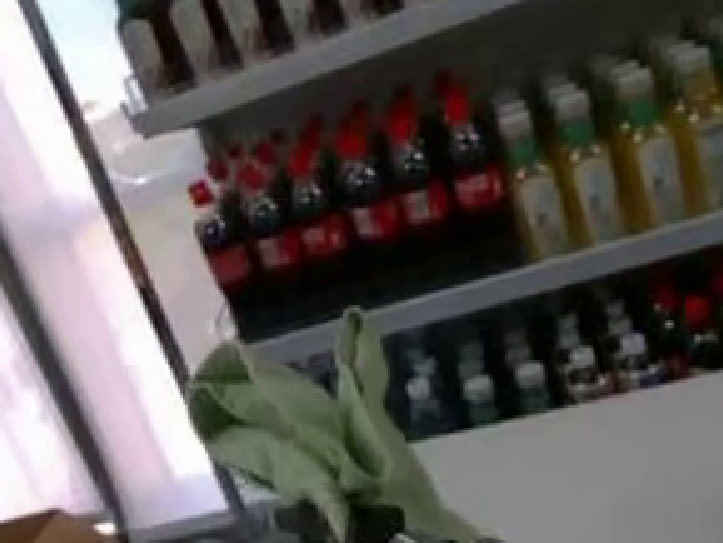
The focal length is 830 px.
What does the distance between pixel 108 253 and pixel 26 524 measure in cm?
80.9

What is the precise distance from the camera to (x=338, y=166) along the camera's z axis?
1162mm

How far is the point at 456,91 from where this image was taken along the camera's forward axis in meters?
1.20

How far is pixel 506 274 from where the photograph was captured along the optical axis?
1.12 metres

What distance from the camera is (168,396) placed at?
1.95 meters

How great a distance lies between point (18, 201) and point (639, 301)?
135.1 cm

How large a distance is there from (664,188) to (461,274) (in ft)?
0.90

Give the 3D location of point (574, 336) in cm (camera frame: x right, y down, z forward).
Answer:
(30.4, 9.6, 122.0)

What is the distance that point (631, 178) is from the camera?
110.3 centimetres

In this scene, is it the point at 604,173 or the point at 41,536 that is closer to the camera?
the point at 604,173

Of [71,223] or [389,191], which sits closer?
[389,191]

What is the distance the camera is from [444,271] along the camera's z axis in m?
1.15

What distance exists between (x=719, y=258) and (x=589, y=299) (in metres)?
0.19

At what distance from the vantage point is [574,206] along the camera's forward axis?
3.647 ft

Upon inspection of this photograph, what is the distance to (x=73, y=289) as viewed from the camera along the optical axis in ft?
6.24

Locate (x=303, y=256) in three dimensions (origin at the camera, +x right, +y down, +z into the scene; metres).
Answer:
(-0.083, -0.020, 1.158)

